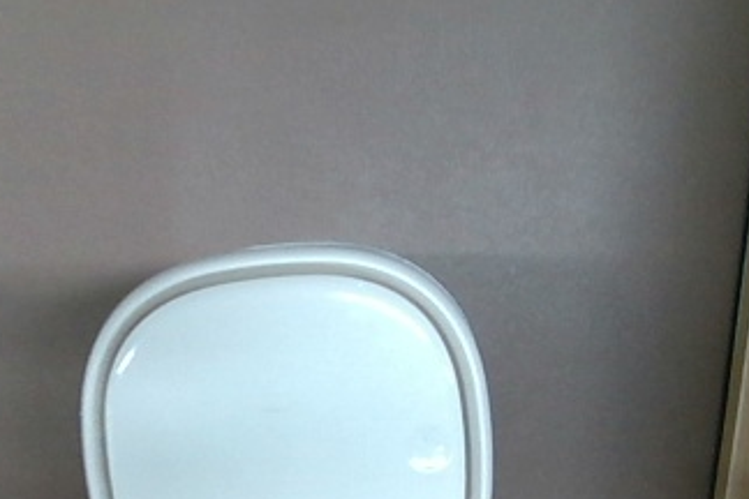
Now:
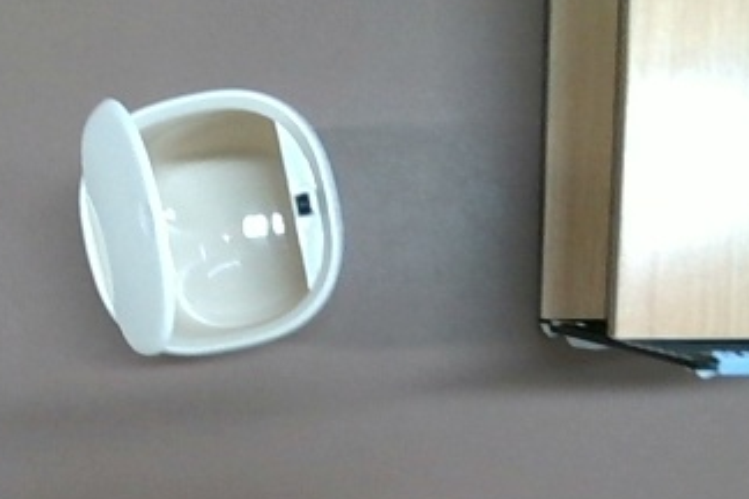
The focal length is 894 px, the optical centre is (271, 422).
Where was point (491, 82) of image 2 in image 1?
[673, 195]
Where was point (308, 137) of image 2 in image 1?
[459, 325]
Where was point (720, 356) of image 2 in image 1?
out of view
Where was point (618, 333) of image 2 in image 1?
out of view
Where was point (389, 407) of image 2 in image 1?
out of view
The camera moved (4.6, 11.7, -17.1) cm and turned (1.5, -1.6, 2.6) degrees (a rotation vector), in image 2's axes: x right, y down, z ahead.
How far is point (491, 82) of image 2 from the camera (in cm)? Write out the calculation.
In image 1: (673, 195)
Lens distortion: small
With the camera's turn undone = (673, 195) rotated by (-1.5, 1.6, -2.6) degrees = (690, 198)
Shift in x = 690 - 491 = 199 px
Pixels from centre = 690 - 271 = 419 px
Depth = (focal length × move right - pixels from centre × move ahead) / shift = (894 × 4.6 - 419 × (-17.1)) / 199 = (4112.4 - (-7164.9)) / 199 = 11277.3 / 199 = 56.7 cm
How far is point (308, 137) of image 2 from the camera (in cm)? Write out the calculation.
In image 1: (459, 325)
Lens distortion: small
With the camera's turn undone = (459, 325) rotated by (-1.5, 1.6, -2.6) degrees = (481, 339)
Shift in y = 339 - 137 = 202 px
Pixels from centre = 339 - 422 = -83 px
Depth = (focal length × move down - pixels from centre × move ahead) / shift = (894 × 11.7 - (-83) × (-17.1)) / 202 = (10459.8 - 1419.3) / 202 = 9040.5 / 202 = 44.8 cm
